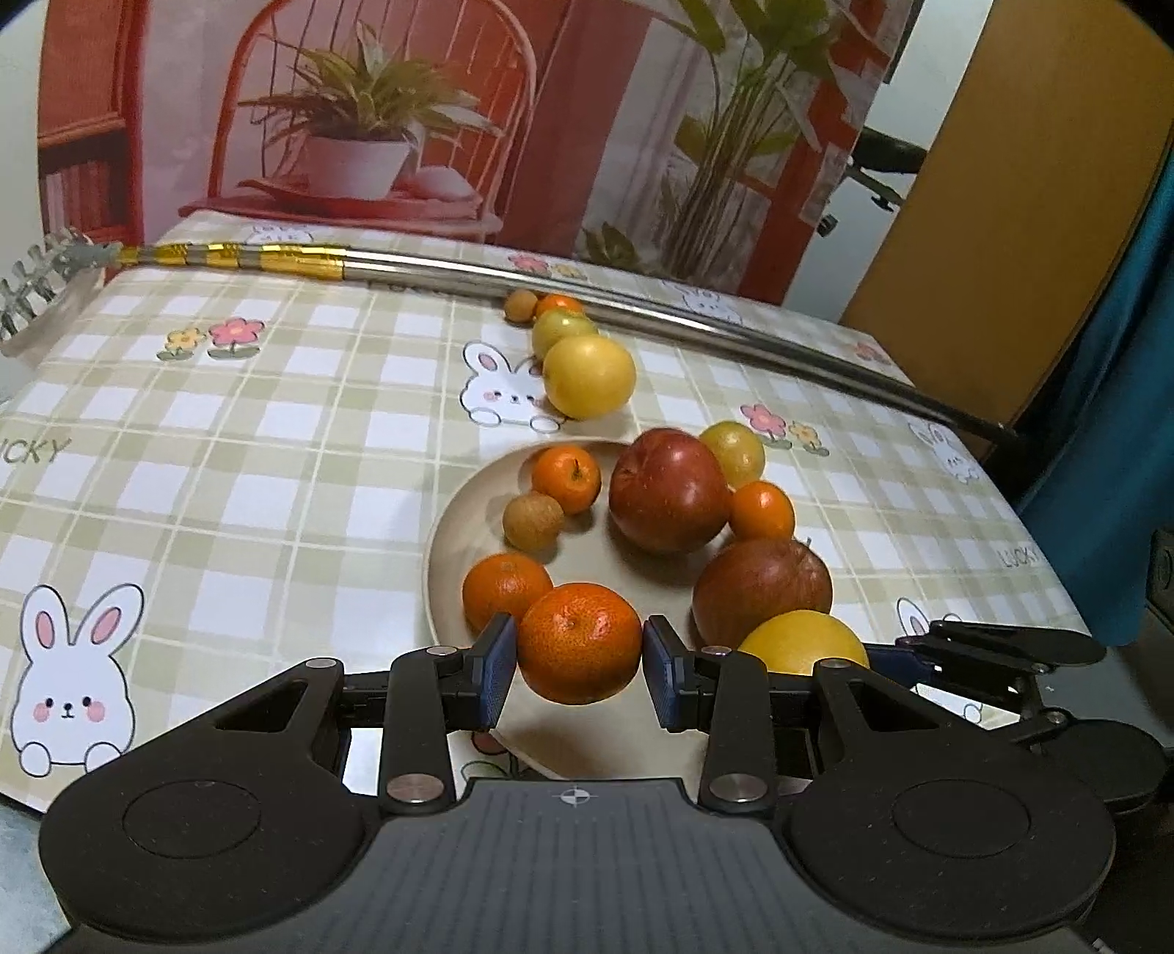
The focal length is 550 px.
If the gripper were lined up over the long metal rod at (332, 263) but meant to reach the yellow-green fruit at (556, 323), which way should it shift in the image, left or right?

Right.

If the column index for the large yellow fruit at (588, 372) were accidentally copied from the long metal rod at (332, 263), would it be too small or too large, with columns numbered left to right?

Too small.

